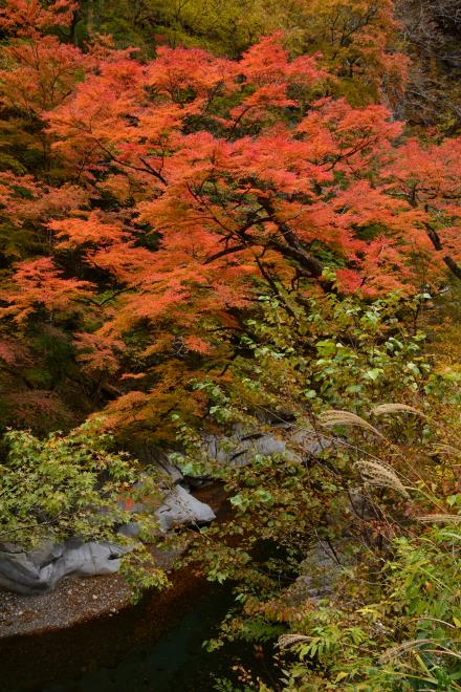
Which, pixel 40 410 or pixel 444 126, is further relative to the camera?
pixel 444 126

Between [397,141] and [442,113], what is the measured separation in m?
3.96

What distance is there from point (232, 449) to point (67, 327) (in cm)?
876

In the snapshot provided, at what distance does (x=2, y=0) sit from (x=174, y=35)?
6747 mm

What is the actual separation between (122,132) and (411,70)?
22.1m

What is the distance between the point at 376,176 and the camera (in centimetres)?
1598

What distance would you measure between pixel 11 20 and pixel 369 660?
1504 centimetres

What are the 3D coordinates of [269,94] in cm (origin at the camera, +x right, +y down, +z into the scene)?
(80, -509, 987)

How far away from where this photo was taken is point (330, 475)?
13.3 feet

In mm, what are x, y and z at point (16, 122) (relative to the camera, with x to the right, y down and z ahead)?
(-5184, -5413, 11773)

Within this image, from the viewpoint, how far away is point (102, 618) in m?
8.77

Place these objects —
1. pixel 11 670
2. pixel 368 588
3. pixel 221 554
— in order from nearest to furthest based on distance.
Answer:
pixel 368 588 < pixel 221 554 < pixel 11 670

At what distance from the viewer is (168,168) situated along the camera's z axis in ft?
30.7

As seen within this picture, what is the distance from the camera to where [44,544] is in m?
9.24

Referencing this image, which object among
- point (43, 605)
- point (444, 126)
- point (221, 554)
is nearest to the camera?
point (221, 554)

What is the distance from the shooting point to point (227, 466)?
4.16m

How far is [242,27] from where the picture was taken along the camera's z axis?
733 inches

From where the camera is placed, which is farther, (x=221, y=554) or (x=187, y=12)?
(x=187, y=12)

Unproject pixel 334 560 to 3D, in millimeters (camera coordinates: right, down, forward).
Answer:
(934, 1920, 4359)

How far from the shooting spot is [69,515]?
6.81 meters

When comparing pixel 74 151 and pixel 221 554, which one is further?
pixel 74 151

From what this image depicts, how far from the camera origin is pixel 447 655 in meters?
1.78

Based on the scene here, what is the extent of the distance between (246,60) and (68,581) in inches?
438
